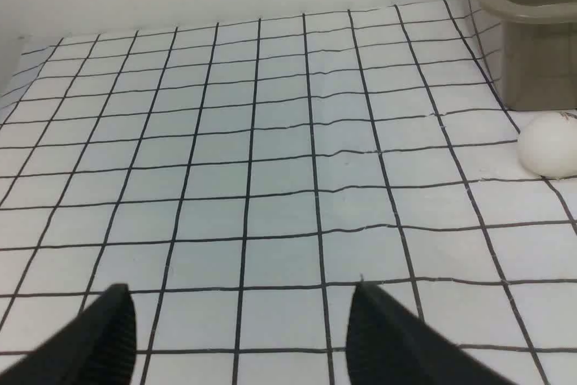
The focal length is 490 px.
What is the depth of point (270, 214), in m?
0.324
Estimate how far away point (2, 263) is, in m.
0.326
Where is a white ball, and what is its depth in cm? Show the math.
Position in the image: (546, 146)
Edge pixels: (547, 112), (547, 176)
Apparent size = 176 − 112 = 64 px
Actual size ≈ 3.9 cm
Depth = focal length × actual size ÷ apparent size = 490 × 3.9 ÷ 64 = 29.9 cm
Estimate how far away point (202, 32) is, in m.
0.536
